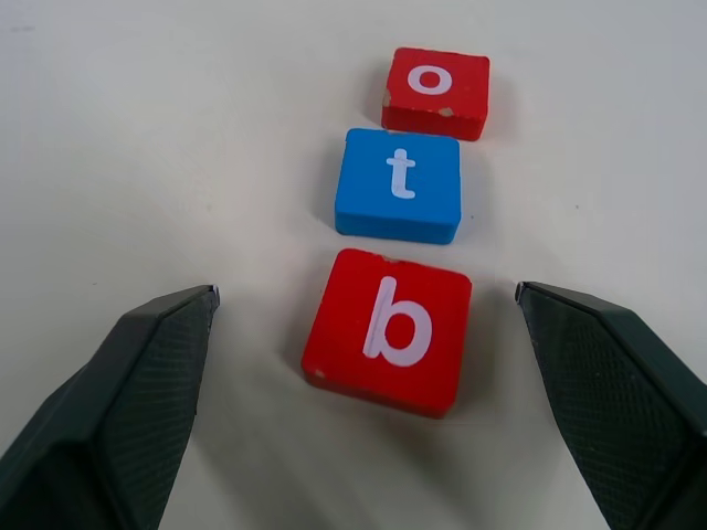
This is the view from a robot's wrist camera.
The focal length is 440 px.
> what is distance of the spot at [278, 309] to the camera
10.7 centimeters.
> Please report the distance between the lens and the spot at [508, 202].
12.1 centimeters.
> The spot at [359, 216] — depth?
10.8 centimeters.
> 16 centimeters — is the spot at [262, 485] closer than that to the camera?
Yep.
> Am I right that the spot at [227, 510] is closer to the camera than the spot at [295, 94], or not?
Yep.
> distance camera the spot at [621, 346]
6.7 centimeters.
